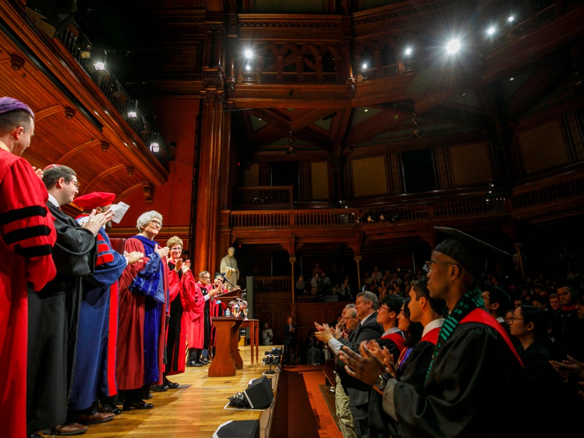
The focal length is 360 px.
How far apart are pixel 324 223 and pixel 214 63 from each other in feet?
20.9

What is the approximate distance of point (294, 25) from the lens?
12.5 meters

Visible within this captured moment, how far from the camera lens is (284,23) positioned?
12.4 metres

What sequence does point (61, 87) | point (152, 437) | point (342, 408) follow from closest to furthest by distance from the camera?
point (152, 437) < point (342, 408) < point (61, 87)

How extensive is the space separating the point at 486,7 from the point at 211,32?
903cm

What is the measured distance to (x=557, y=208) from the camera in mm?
10097

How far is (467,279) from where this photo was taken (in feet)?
5.58

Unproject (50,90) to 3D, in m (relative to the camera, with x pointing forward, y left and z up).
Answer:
(6.40, 4.16, 2.23)

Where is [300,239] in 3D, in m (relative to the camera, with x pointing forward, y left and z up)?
(12.22, -0.30, -0.68)

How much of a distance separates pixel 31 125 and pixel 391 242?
520 inches

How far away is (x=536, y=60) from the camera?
1059cm

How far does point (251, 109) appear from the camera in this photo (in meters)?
12.7

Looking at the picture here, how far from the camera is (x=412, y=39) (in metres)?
12.2

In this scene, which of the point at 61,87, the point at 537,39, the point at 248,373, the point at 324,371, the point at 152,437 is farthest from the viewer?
the point at 537,39

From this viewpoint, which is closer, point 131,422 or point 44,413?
point 44,413

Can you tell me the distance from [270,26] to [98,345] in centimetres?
1243

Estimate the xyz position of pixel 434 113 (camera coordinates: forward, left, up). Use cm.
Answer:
(1371, -553, 412)

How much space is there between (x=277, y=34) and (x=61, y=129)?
26.0ft

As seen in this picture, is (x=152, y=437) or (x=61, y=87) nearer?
(x=152, y=437)

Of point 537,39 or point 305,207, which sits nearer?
point 537,39

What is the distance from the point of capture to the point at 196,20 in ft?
40.1

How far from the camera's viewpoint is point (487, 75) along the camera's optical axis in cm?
1096

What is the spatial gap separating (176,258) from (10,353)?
294 cm
